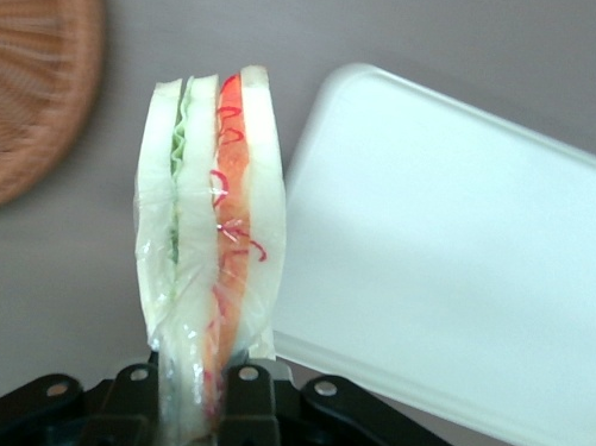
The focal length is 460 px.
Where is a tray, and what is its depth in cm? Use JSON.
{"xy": [453, 255], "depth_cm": 40.8}
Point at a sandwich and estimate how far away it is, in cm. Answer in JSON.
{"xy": [209, 243], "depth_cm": 14.0}
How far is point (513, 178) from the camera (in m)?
0.395
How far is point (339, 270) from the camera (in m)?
0.414
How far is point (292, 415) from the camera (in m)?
0.107
